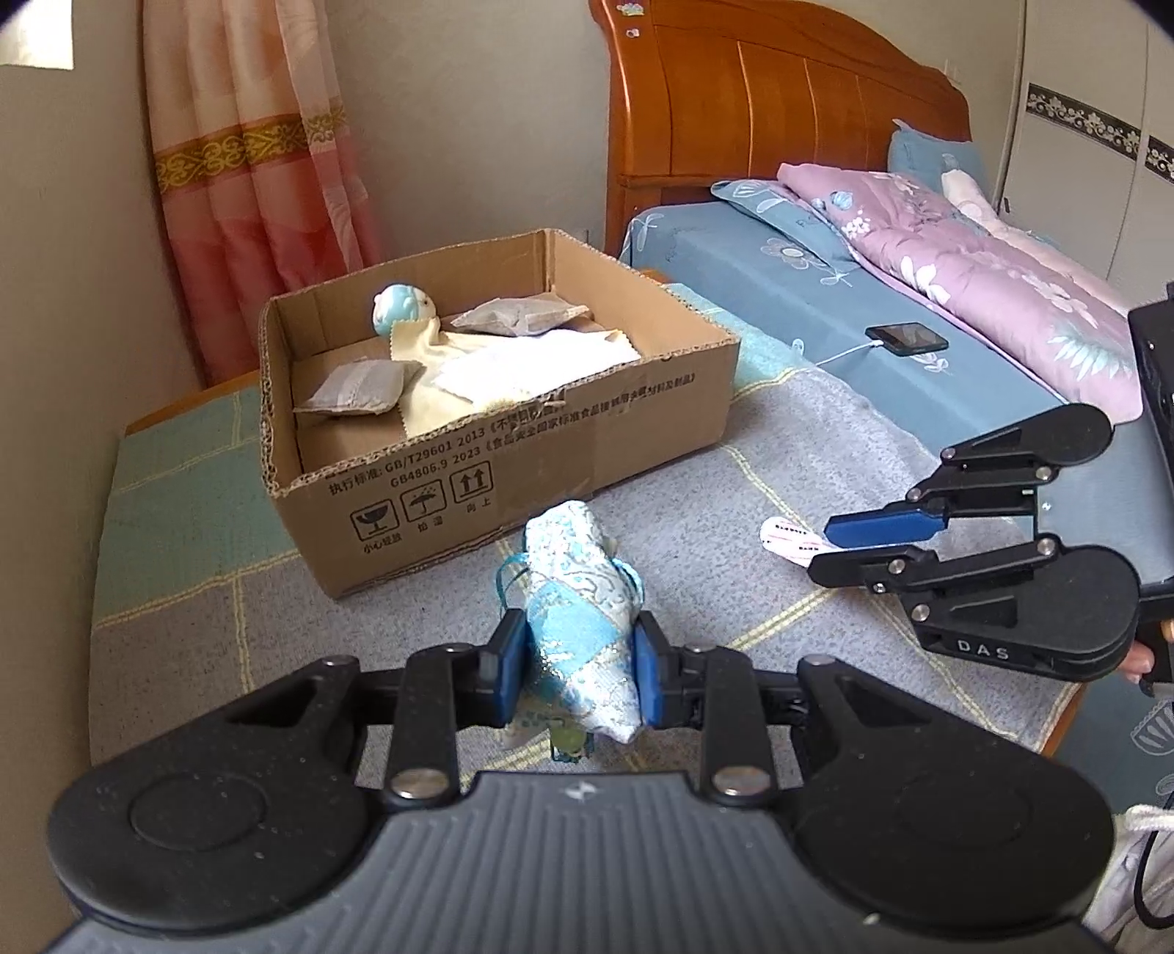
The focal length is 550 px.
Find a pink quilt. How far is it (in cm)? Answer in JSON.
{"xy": [902, 227], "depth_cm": 88.6}
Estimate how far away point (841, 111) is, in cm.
115.9
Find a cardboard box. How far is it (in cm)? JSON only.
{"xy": [373, 505], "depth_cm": 22.3}
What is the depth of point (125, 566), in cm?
25.0
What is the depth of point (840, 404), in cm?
36.1
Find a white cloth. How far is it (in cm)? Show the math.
Pixel: (511, 369)
Endpoints: (433, 383), (633, 347)
Apparent size = √((633 − 433)² + (383 − 347)²) = 203 px
Physical size ≈ 13.9 cm
Depth = focal length × physical size ÷ apparent size = 550 × 13.9 ÷ 203 = 37.7 cm
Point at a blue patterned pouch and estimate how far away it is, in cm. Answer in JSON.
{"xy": [585, 597], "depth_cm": 14.1}
